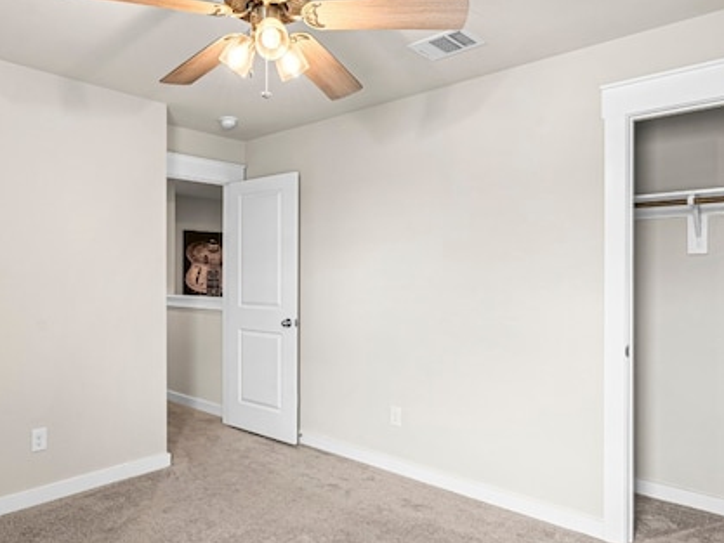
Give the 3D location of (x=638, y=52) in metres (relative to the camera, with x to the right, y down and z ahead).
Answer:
(1.27, -1.02, 2.75)

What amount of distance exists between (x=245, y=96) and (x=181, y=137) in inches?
37.0

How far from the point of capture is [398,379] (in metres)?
3.58

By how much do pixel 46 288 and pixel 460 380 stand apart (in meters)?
2.44

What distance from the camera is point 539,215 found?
304 centimetres

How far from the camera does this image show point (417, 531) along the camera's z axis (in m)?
2.76

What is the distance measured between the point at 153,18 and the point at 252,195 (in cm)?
207

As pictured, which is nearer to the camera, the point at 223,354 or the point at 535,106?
the point at 535,106

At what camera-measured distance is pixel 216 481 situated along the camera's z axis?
3278 mm

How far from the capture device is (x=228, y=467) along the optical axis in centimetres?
352

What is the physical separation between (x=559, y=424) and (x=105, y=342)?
8.58 feet

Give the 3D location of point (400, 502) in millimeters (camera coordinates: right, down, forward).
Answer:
(201, 1291, 3107)

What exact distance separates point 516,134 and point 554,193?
393mm

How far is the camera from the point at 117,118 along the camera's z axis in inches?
129

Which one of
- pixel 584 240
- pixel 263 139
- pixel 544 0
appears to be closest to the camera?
pixel 544 0

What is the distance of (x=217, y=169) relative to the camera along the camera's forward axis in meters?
4.34

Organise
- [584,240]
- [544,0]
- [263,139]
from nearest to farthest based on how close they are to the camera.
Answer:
[544,0] < [584,240] < [263,139]

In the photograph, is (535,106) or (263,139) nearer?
(535,106)

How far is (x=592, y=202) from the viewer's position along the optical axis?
9.40 ft

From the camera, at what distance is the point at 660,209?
3.28m

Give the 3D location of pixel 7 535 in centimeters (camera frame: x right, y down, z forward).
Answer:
(-172, 128, 250)

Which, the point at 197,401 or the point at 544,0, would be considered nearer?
the point at 544,0

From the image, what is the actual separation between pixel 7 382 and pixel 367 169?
2.51 metres
